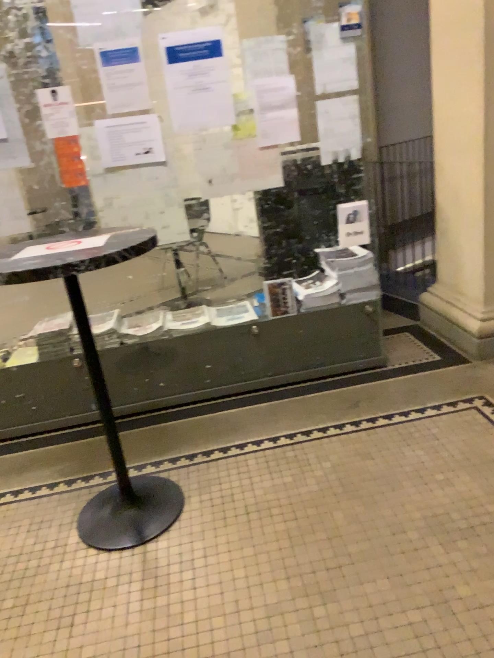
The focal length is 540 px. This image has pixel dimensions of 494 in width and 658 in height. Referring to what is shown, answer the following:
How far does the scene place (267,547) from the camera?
1.92 metres

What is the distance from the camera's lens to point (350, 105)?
268 centimetres

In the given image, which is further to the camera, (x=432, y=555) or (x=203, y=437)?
(x=203, y=437)

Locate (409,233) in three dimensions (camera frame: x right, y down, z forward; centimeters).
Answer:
(123, -66, 409)

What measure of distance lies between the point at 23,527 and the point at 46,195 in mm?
1502

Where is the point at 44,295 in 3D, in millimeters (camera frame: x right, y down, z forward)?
(-1018, -132, 2729)

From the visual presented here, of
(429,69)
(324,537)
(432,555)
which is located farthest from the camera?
(429,69)

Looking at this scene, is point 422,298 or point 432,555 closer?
point 432,555

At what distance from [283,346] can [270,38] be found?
5.12ft

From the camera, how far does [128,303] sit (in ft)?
9.47

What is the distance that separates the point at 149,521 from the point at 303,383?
126 centimetres

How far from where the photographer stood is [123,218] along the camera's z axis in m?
2.70

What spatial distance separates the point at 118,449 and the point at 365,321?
5.23 ft

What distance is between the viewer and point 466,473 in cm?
213

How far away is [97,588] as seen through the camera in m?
1.85

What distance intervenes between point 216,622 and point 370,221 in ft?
9.60

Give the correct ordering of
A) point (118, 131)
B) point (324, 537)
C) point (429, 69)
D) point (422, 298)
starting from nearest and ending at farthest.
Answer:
point (324, 537) < point (118, 131) < point (429, 69) < point (422, 298)

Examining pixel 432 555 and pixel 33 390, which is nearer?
pixel 432 555

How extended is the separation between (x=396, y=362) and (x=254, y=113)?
1583 millimetres

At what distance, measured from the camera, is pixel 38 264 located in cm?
160

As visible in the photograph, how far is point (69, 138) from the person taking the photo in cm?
251

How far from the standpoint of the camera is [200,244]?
279 cm

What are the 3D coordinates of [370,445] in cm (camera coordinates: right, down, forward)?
(56, 55, 242)
